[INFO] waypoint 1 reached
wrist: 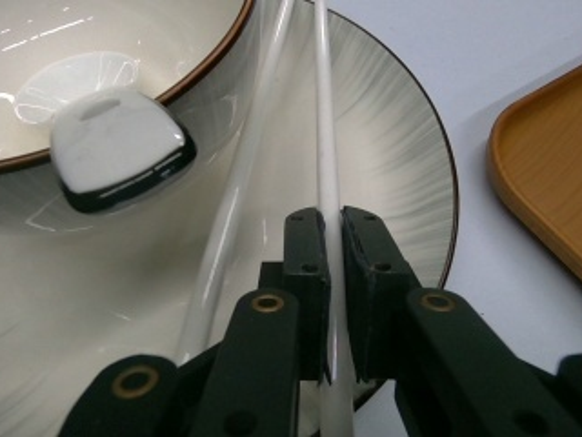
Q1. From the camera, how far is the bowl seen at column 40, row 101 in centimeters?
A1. 12.9 cm

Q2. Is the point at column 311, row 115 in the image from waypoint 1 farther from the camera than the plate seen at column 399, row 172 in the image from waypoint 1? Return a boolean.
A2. true

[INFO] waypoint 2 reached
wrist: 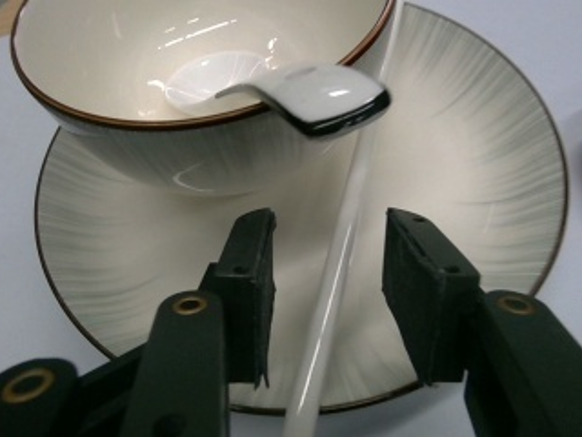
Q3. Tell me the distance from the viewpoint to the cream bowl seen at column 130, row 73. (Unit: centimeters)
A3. 14.5 cm

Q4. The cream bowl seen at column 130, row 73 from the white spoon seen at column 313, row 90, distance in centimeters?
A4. 10.3 cm

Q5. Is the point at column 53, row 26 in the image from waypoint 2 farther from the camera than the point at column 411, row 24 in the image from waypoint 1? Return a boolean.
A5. false

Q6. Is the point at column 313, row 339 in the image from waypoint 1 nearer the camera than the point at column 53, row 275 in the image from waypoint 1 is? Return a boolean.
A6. true

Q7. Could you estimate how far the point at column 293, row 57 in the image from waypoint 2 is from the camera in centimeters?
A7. 15.5 cm

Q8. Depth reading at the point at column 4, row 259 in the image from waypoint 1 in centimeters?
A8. 12.7 cm

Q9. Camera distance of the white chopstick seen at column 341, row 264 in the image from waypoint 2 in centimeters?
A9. 10.2 cm

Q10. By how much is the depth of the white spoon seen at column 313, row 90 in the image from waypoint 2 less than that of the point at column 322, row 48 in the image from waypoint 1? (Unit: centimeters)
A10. 7.8 cm

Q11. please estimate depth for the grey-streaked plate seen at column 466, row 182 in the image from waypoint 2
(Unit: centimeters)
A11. 14.7 cm

